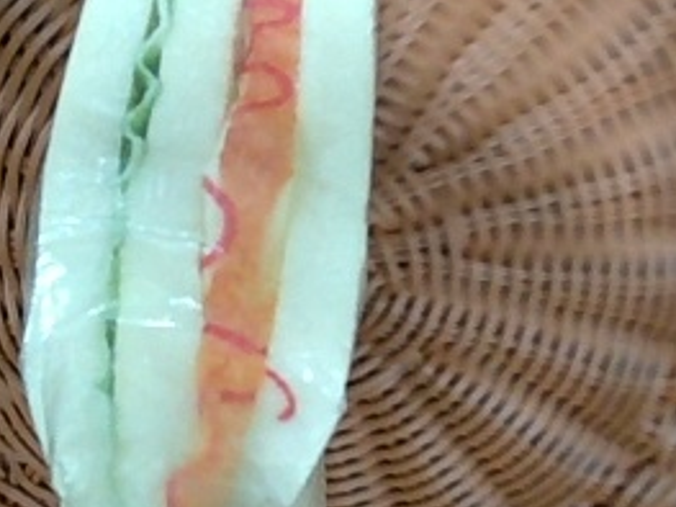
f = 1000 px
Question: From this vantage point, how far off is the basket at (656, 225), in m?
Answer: 0.256

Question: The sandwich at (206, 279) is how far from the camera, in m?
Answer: 0.136

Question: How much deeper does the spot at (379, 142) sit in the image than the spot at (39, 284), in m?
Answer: 0.113

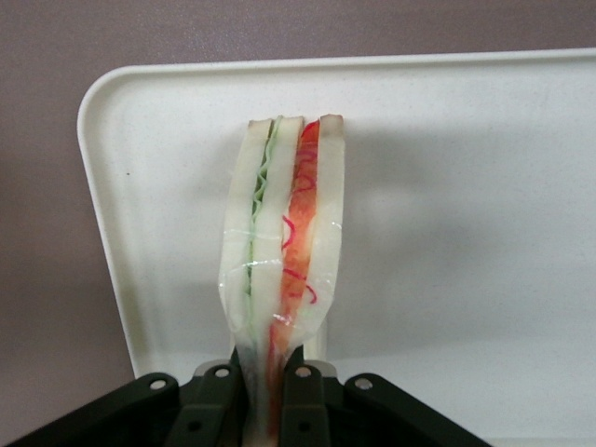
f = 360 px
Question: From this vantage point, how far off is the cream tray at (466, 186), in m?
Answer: 0.195

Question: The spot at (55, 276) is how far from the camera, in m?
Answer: 0.221

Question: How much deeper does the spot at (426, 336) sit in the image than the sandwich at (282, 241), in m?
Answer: 0.089

